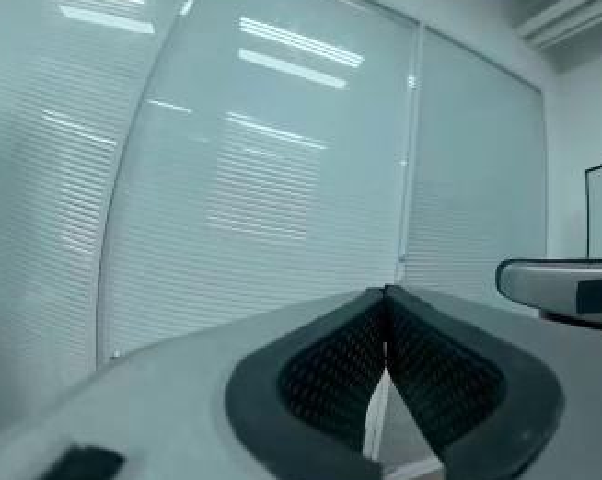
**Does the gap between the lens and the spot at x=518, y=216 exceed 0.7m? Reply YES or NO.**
YES

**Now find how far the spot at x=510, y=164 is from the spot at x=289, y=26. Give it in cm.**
approx. 140.3cm

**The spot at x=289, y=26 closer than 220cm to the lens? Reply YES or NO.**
YES

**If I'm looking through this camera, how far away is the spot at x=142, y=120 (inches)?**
approx. 35.3in

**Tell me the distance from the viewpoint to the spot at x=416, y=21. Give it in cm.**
approx. 102.7cm

